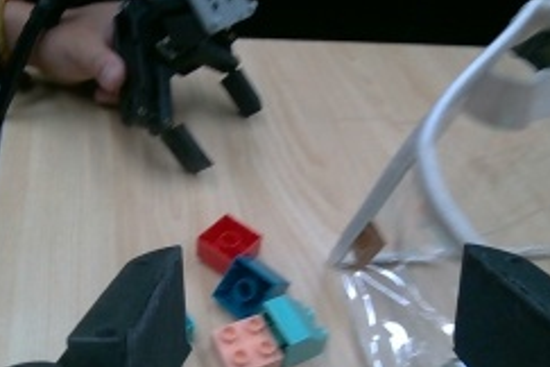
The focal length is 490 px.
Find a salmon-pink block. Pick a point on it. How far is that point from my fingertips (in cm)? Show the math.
Where the fingertips would meet: pixel (318, 273), depth ≈ 11.2 cm
Salmon-pink block: pixel (250, 352), depth ≈ 27.6 cm
Ahead = object depth − fingertip depth = 27.6 − 11.2 = 16.4 cm
Right of the fingertips ≈ -2.5 cm
Down from the fingertips ≈ 5.3 cm
Total distance = √(ahead² + right² + down²) = √(16.4² + (-2.5)² + 5.3²) = 17.4 cm
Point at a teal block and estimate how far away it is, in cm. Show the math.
Location: (299, 334)
Opposite edges: (286, 296), (307, 358)
Size in the image = √((307 − 286)² + (358 − 296)²) = 65 px
Physical size ≈ 3.9 cm
Depth = focal length × physical size ÷ size in the image = 490 × 3.9 ÷ 65 = 29.4 cm
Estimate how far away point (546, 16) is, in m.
0.172
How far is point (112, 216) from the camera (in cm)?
35.0
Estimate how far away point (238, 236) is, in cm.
32.9
